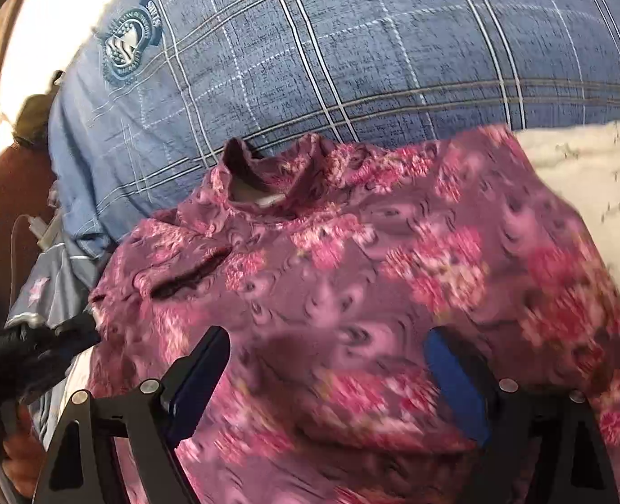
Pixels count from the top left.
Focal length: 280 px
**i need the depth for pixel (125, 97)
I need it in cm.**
27

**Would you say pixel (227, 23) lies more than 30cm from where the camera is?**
No.

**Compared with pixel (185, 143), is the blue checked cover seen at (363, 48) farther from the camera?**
No.

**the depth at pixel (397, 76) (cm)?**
18

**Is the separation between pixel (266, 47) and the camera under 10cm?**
No.

